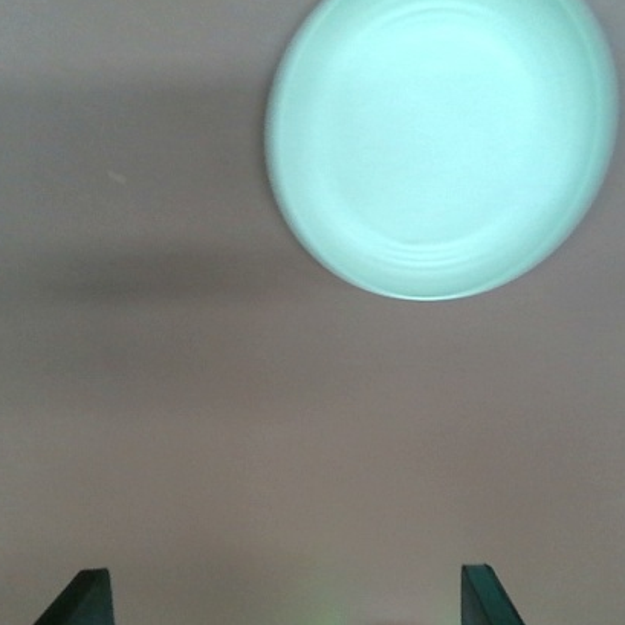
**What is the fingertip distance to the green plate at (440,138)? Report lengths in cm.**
The fingertips are 34 cm from the green plate at (440,138).

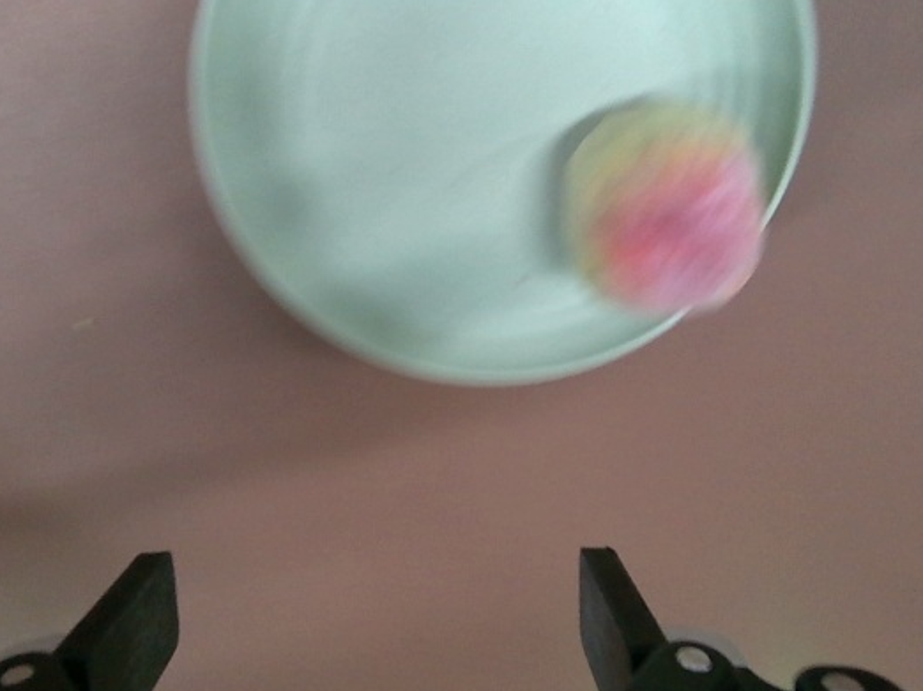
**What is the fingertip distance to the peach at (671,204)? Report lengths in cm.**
The fingertips are 15 cm from the peach at (671,204).

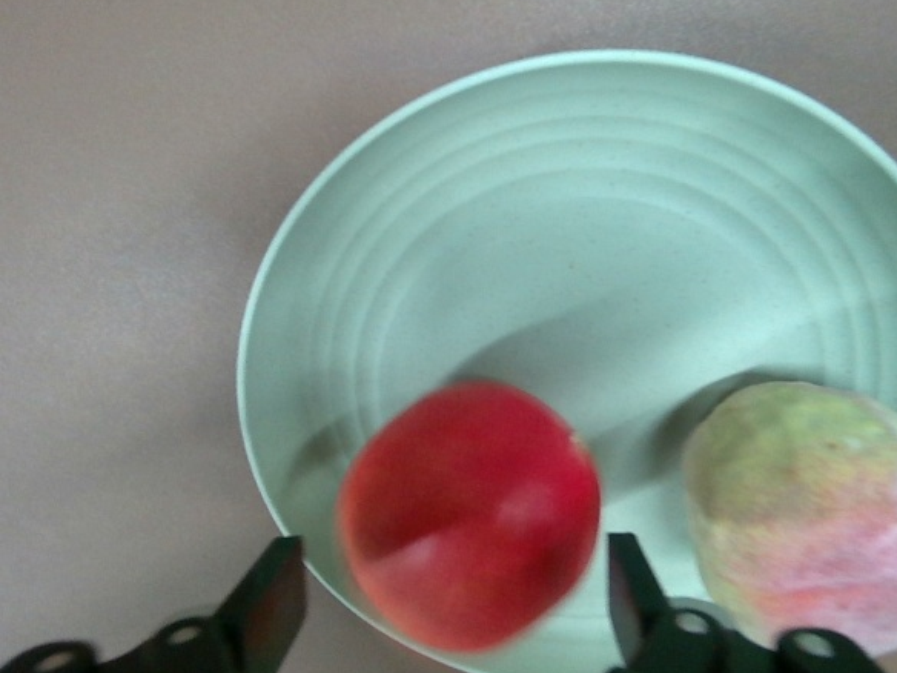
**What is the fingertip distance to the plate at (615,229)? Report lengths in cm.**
The fingertips are 11 cm from the plate at (615,229).

